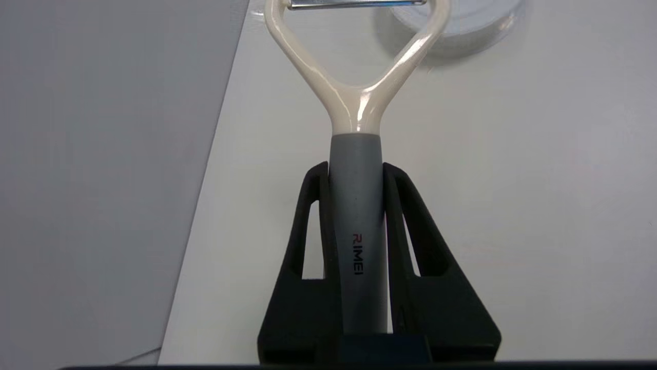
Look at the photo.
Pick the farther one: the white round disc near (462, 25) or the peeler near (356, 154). The white round disc.
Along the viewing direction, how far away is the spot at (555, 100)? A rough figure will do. Around 24 cm.
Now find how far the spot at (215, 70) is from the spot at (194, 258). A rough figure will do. Around 19 cm.
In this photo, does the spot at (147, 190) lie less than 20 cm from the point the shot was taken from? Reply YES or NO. NO.
